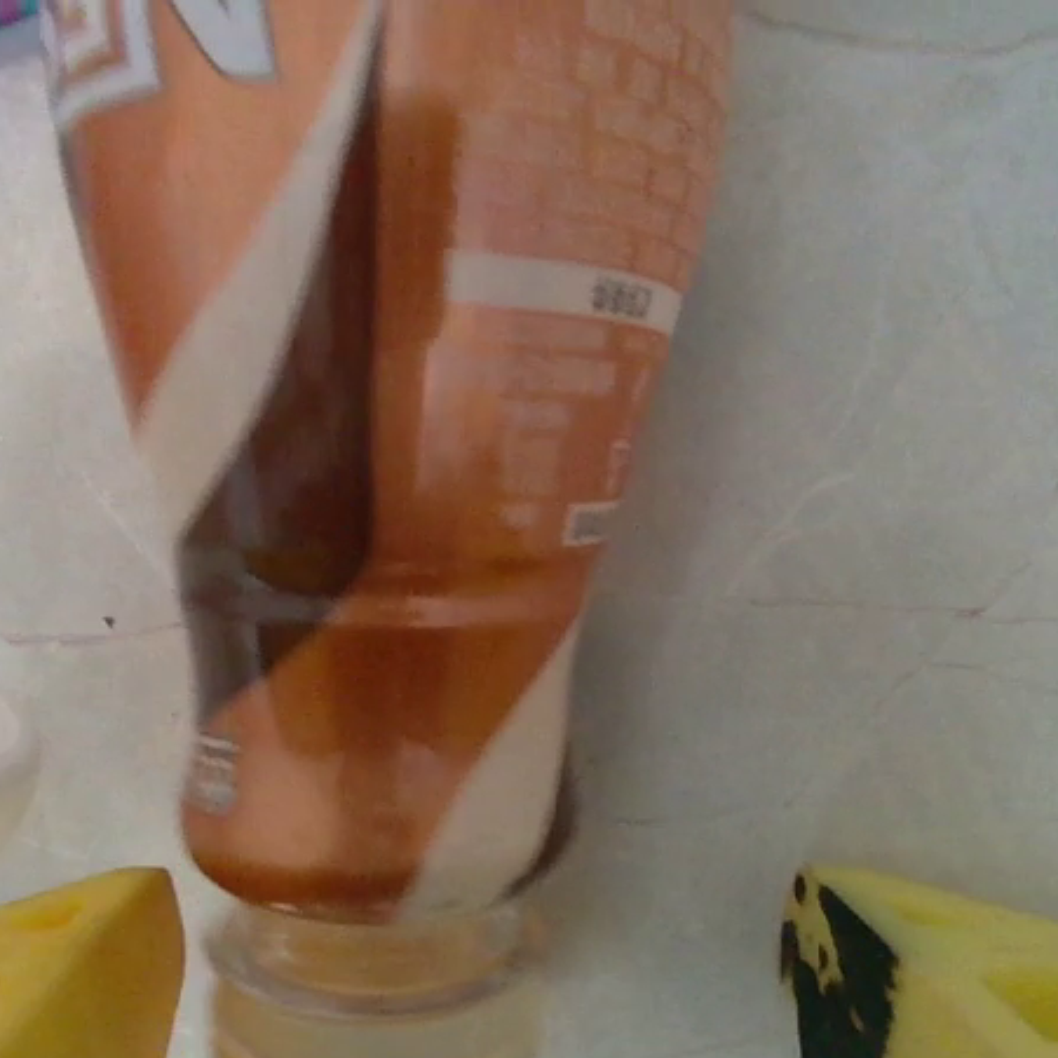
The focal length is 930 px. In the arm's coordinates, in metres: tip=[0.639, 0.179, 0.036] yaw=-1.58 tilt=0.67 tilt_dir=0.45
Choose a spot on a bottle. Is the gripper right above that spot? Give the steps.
Bottle: at (395, 233)
Going straight down, the gripper lands at: (484, 914)
Error right in the picture ≈ 0.007 m, ignoring height (the point only appears left of the landing spot because of the viewpoint)
Error up in the picture ≈ 0.054 m
Picture right, in the arm's axes = (cos(yaw), sin(yaw)) = (cos(-1.58), sin(-1.58)) = (-0.009, -1.000)
Picture up, in the arm's axes = (-sin(yaw), cos(yaw)) = (1.000, -0.009)
Move = error right * picture right + error up * picture up = 0.007 * (-0.009, -1.000) + 0.054 * (1.000, -0.009) = (0.054, -0.007) m
Target = tip + move = (0.639, 0.179) + (0.054, -0.007) = (0.693, 0.172) m
Length of the move = sqrt(0.054^2 + (-0.007)^2) = 0.054 m
Lined up (within 0.02 m)? 0.054 >= 0.02, so no
